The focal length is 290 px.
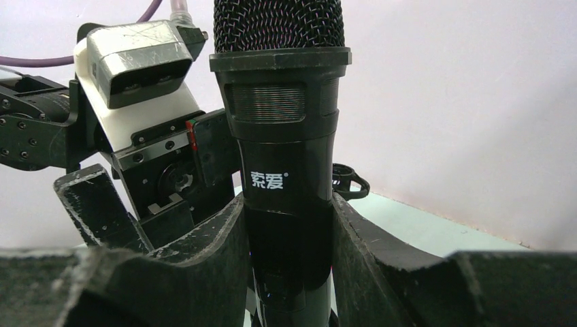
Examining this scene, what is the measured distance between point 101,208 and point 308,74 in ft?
0.408

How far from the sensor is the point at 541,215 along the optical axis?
1.688 feet

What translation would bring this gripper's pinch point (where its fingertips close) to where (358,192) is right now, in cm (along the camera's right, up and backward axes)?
(9.2, -2.1, -24.8)

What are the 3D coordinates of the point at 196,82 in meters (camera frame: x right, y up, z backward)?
(-0.246, 0.214, -0.757)

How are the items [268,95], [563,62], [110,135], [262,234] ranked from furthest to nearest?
[563,62], [110,135], [262,234], [268,95]

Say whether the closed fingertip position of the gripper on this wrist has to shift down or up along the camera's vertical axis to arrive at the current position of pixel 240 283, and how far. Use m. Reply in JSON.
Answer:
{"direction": "down", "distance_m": 0.021}

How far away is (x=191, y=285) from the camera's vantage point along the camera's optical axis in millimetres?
53

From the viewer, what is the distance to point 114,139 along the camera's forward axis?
166mm

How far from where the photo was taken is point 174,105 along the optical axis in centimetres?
18.5

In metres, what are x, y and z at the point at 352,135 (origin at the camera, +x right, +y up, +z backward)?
(0.165, 0.079, -0.783)

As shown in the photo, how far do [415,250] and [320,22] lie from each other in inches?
2.64

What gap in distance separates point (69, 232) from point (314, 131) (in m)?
0.768

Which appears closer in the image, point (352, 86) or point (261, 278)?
point (261, 278)

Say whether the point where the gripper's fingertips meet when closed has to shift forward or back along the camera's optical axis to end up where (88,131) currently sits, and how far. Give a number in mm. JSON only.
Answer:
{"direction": "forward", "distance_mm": 87}

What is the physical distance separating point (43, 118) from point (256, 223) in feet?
0.696

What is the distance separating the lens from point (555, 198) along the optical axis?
0.494m

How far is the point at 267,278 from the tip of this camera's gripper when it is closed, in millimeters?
42

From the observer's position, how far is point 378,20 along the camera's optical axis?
0.640 m

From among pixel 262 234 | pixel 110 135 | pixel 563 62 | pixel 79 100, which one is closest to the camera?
pixel 262 234

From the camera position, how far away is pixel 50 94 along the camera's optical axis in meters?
0.242

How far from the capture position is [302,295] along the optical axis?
0.124 metres

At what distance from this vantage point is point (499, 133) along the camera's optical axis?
20.86 inches

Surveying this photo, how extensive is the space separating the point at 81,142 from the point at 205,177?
0.393ft

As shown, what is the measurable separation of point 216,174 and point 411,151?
1.866ft

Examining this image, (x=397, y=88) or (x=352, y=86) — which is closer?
(x=397, y=88)

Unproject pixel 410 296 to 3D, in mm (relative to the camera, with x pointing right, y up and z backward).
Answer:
(20, -22, -49)
